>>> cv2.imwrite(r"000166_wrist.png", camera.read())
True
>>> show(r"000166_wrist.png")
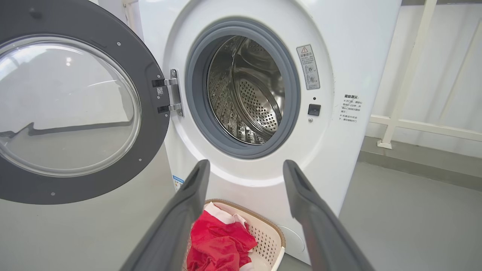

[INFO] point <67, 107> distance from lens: 38.5 cm.
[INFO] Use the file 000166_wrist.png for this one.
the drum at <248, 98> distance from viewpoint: 86.1 cm.
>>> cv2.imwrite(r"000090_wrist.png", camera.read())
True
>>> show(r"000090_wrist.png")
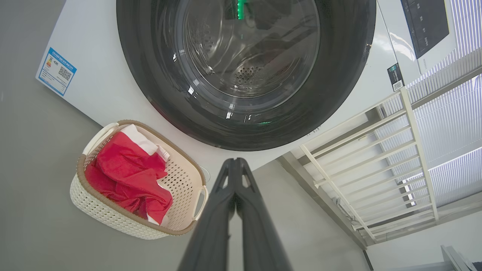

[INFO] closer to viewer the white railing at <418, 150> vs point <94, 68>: Point <94, 68>.
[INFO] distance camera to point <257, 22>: 37.7 cm.
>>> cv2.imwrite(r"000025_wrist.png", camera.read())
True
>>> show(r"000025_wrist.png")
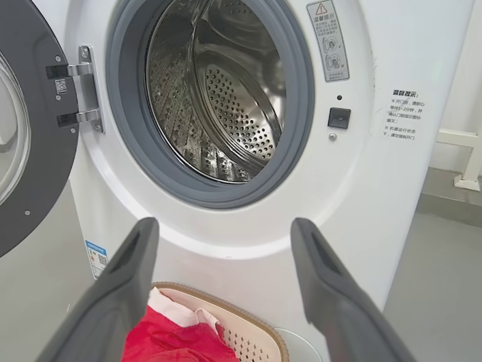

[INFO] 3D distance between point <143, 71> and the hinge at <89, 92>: 10.0 cm.
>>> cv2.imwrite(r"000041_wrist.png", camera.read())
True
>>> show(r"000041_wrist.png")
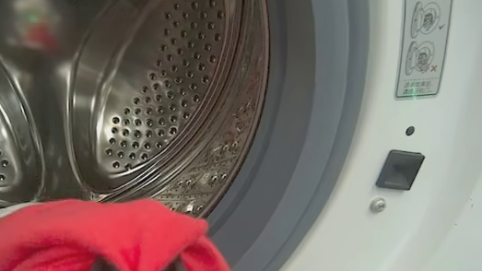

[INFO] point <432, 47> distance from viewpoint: 24.4 cm.
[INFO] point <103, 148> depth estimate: 57.2 cm.
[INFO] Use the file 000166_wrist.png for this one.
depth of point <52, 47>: 34.0 cm.
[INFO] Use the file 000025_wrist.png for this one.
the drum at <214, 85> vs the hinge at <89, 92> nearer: The hinge.
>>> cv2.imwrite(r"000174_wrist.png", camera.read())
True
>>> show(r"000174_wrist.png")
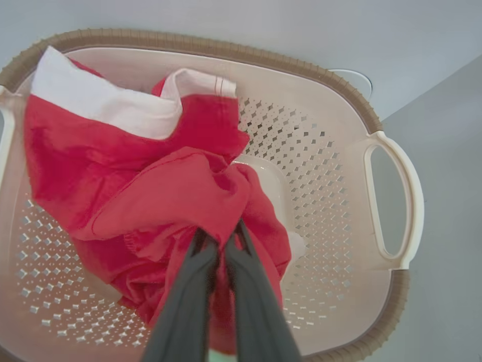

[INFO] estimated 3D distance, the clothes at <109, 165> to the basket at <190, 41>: 12.4 cm.
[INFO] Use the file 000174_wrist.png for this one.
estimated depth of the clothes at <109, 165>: 19.1 cm.
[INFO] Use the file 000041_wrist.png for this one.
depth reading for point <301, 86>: 23.4 cm.
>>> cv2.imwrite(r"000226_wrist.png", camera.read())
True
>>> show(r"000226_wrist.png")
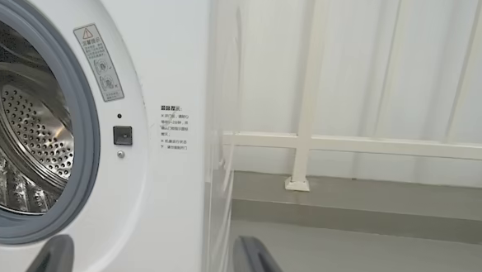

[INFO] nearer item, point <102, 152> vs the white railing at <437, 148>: Point <102, 152>.
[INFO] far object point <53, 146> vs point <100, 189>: Point <53, 146>.
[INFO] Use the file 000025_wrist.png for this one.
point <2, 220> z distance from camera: 48.0 cm.
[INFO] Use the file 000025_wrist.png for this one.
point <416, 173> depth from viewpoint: 35.8 cm.
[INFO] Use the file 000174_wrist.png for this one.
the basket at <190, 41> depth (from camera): 20.8 cm.
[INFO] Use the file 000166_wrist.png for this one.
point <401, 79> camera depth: 98.3 cm.
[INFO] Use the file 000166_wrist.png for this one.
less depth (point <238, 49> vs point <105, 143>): Point <105, 143>.
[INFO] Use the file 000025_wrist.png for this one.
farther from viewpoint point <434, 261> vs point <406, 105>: Point <434, 261>.
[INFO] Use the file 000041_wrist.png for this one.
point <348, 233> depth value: 27.2 cm.
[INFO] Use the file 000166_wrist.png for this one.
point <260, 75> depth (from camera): 78.7 cm.
